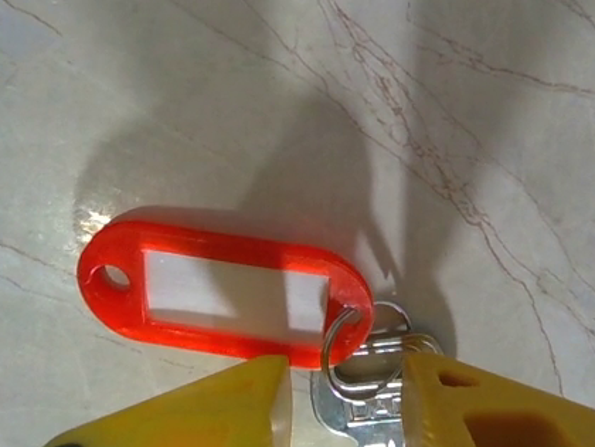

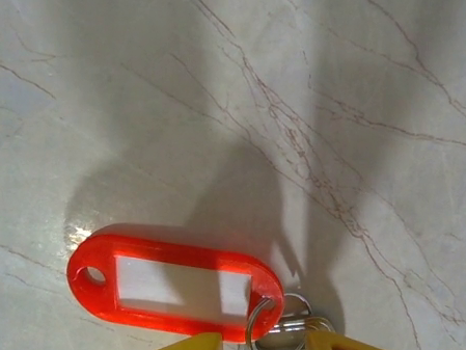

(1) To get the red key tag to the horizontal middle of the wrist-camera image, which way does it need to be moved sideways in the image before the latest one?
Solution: Right.
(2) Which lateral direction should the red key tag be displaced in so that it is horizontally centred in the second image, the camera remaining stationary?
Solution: Right.
